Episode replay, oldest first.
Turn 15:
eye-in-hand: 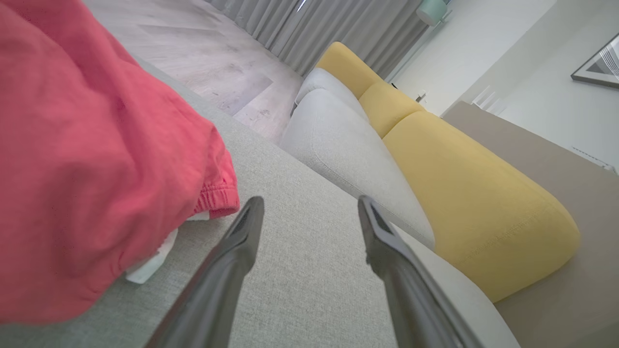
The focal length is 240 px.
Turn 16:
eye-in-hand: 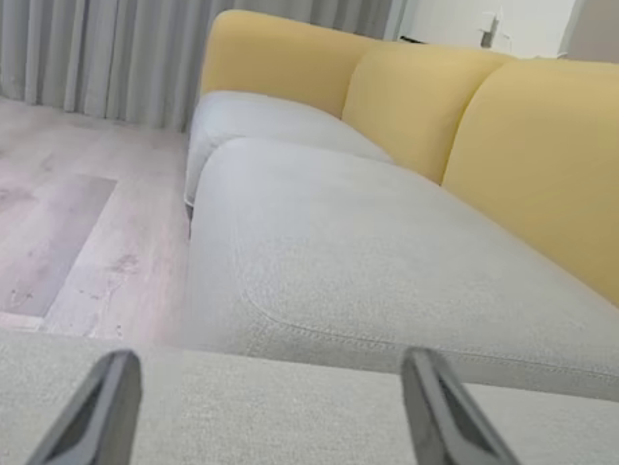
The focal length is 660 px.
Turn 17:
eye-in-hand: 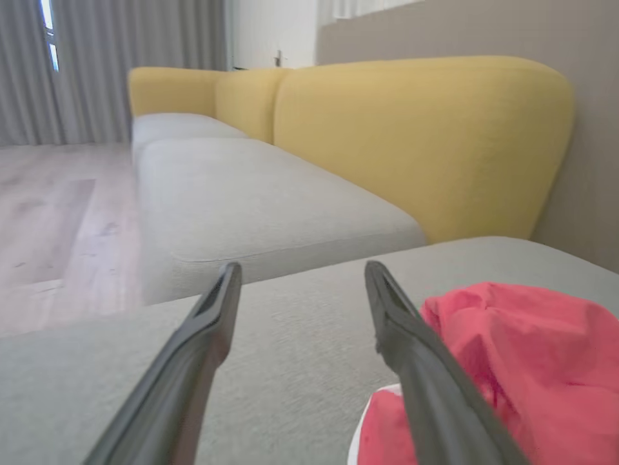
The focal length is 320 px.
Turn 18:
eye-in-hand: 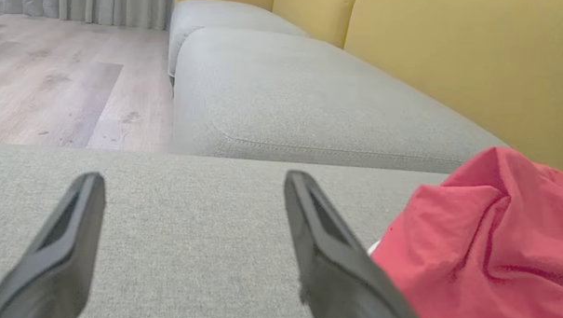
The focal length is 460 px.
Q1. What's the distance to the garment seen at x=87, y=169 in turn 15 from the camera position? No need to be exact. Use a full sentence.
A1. The estimated depth of the garment seen at x=87, y=169 in turn 15 from the camera is 8cm.

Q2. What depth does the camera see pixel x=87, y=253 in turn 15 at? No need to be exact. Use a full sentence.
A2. The image puts pixel x=87, y=253 in turn 15 at a depth of 9cm.

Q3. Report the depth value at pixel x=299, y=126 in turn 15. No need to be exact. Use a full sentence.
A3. Measured from the camera, pixel x=299, y=126 in turn 15 is 88cm away.

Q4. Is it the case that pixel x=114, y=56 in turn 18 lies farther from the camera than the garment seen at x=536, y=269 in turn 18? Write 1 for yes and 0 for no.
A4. 1

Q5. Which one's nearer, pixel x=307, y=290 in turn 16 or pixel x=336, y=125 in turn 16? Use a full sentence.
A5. Weighing pixel x=307, y=290 in turn 16 against pixel x=336, y=125 in turn 16 for camera distance, the nearer is pixel x=307, y=290 in turn 16.

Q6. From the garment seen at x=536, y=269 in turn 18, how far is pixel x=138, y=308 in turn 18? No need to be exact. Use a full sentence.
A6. The direct distance between the garment seen at x=536, y=269 in turn 18 and pixel x=138, y=308 in turn 18 works out to 22cm.

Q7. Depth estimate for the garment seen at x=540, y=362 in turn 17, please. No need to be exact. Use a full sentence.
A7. The garment seen at x=540, y=362 in turn 17 lies at roughly 20cm from the camera.

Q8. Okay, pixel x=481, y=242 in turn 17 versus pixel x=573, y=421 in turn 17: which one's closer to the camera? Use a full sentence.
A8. Of pixel x=573, y=421 in turn 17 and pixel x=481, y=242 in turn 17, the one nearer the lens is pixel x=573, y=421 in turn 17.

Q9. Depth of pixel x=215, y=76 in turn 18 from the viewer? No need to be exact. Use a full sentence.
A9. The camera sees pixel x=215, y=76 in turn 18 at a depth of 94cm.

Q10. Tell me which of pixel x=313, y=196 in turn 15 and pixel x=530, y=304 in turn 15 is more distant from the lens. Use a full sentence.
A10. Ranking pixel x=313, y=196 in turn 15 and pixel x=530, y=304 in turn 15 by depth, the farther comes out as pixel x=530, y=304 in turn 15.

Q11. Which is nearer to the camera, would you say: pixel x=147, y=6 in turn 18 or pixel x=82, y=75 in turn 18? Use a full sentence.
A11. Depth-wise, of pixel x=147, y=6 in turn 18 and pixel x=82, y=75 in turn 18, the nearer is pixel x=82, y=75 in turn 18.

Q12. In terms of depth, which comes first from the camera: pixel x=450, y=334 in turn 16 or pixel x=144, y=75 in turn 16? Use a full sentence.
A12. Weighing pixel x=450, y=334 in turn 16 against pixel x=144, y=75 in turn 16 for camera distance, the nearer is pixel x=450, y=334 in turn 16.

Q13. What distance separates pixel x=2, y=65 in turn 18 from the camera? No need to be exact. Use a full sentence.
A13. The range from the camera to pixel x=2, y=65 in turn 18 is 191cm.

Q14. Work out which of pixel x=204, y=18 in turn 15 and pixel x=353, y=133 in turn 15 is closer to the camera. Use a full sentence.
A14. When pixel x=204, y=18 in turn 15 and pixel x=353, y=133 in turn 15 are compared by distance to the camera, the closer is pixel x=353, y=133 in turn 15.

